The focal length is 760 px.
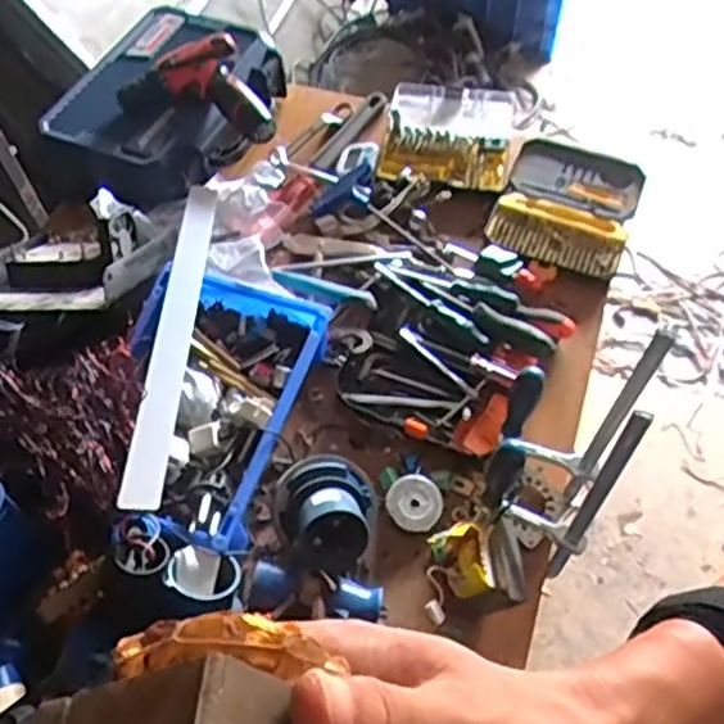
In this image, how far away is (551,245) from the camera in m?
1.077

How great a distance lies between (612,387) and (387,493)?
44.89 inches

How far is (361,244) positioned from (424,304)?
14.3 centimetres

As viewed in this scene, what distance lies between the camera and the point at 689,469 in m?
1.734

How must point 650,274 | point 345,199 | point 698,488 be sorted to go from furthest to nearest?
point 650,274 → point 698,488 → point 345,199

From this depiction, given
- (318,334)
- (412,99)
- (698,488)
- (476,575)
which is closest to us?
(476,575)

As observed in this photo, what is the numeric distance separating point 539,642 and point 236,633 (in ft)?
4.698

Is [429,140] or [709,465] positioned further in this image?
[709,465]

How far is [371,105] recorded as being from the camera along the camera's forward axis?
1.251 metres

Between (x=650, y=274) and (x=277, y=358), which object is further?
(x=650, y=274)

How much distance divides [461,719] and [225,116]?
3.352 ft

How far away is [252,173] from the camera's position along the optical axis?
1.112 meters

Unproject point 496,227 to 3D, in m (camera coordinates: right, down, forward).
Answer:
(0.192, -0.192, 1.091)

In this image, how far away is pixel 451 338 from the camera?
3.167 feet

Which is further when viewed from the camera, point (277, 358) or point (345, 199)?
point (345, 199)

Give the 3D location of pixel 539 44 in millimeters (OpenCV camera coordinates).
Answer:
(614, -1097, 2625)

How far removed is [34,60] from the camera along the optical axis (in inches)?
69.89

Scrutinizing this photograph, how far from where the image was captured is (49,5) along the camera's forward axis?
1.758m

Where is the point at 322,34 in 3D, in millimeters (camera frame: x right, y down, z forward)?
(-132, -1108, 2571)

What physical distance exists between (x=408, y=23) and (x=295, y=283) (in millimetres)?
1983

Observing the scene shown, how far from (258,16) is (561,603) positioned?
1865 millimetres

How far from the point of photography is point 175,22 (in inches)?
48.72

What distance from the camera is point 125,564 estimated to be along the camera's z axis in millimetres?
706
